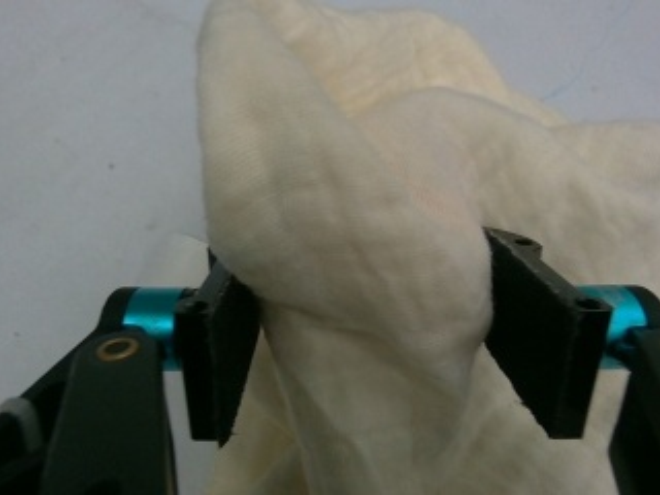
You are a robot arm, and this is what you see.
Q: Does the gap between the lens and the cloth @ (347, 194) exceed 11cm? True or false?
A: False.
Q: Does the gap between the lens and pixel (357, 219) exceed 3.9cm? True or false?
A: True.
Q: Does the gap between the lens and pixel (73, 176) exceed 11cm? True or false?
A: True.
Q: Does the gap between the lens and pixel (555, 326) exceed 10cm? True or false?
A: False.
